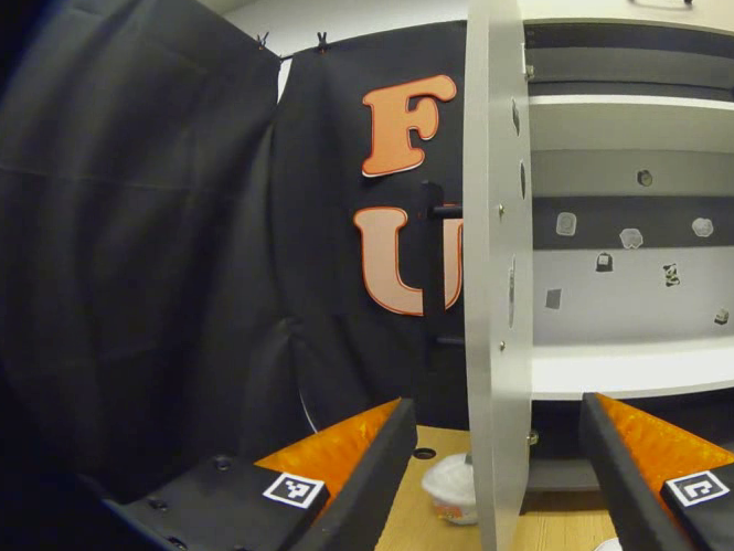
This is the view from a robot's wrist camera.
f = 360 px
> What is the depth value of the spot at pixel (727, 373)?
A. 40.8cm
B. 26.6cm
B
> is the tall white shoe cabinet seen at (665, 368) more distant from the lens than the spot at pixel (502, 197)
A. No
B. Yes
B
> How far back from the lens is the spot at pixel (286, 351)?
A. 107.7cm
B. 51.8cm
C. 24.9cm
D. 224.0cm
A
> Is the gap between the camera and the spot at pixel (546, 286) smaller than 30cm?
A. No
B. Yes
A
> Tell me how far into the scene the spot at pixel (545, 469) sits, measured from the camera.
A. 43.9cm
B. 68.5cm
A
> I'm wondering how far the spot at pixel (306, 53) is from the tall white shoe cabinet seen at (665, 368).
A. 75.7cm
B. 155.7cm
B
